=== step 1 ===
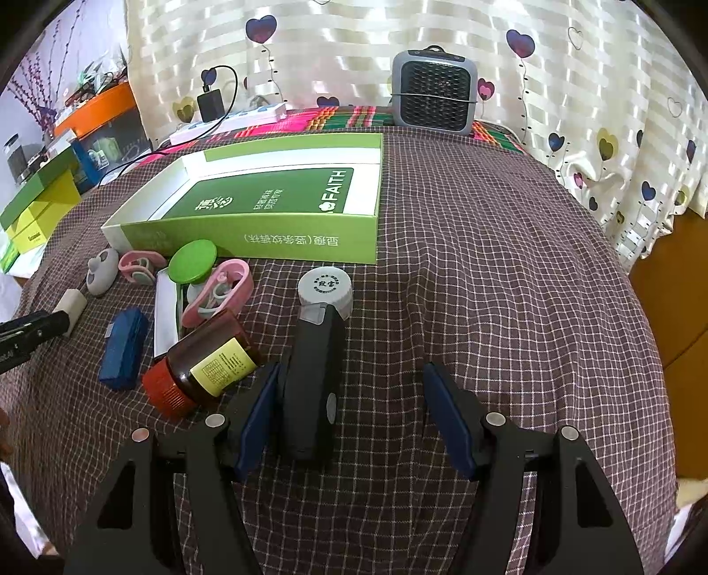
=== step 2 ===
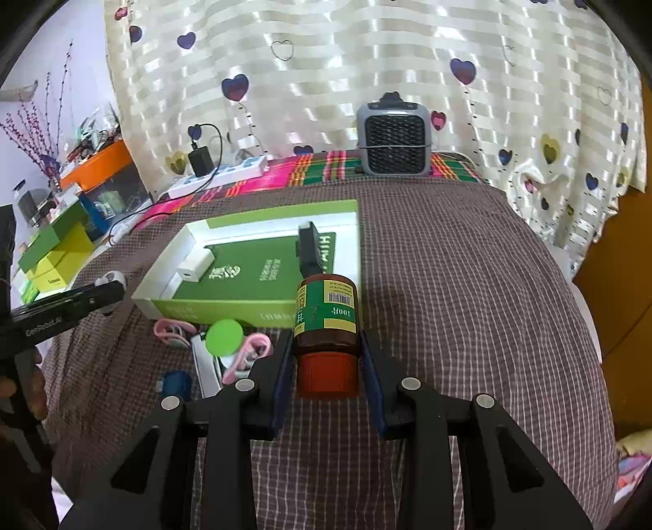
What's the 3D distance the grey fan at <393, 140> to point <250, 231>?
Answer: 24.8 centimetres
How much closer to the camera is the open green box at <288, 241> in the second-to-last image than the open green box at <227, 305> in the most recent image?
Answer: 3.8 centimetres
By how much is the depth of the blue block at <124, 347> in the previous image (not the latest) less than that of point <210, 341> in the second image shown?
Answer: 6.1 centimetres
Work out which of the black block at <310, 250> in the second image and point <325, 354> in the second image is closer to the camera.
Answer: point <325, 354> in the second image
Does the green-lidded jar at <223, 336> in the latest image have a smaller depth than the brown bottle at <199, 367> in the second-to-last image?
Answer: no
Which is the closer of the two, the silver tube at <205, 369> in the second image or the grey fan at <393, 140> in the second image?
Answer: the silver tube
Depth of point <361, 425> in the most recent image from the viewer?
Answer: 14.1 centimetres
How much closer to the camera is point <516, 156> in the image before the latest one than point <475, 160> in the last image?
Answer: 15.1 centimetres
